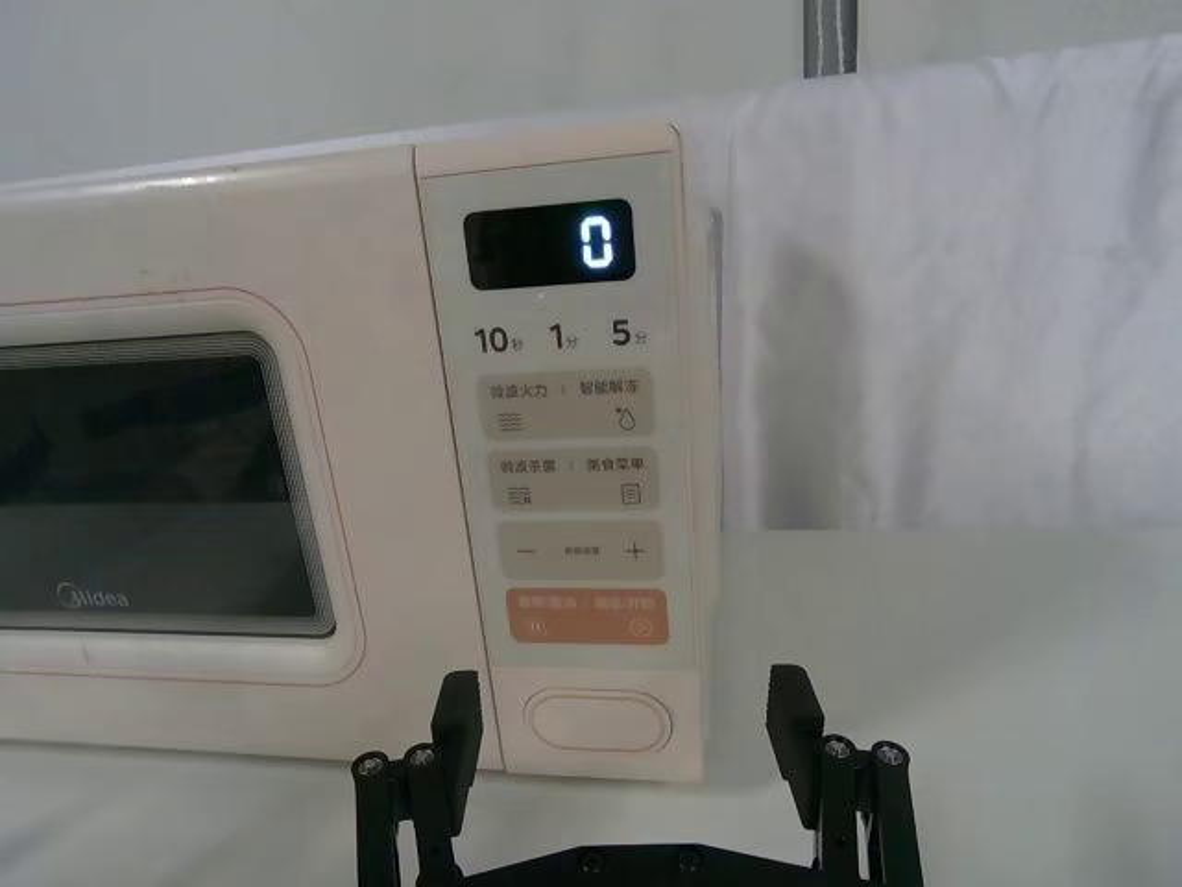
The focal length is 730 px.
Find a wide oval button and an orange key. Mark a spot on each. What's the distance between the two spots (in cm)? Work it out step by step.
Wide oval button: pixel (595, 717), depth: about 27.6 cm
Orange key: pixel (588, 616), depth: about 26.1 cm
Gap across the image: about 4.2 cm
Depth gap = 27.6 - 26.1 = 1.5 cm
Straight-line distance = sqrt(gap across the image^2 + depth gap^2) = sqrt(4.2^2 + 1.5^2) = 4.5 cm
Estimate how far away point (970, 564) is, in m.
0.449
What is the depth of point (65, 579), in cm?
30.8
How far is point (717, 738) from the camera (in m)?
0.323
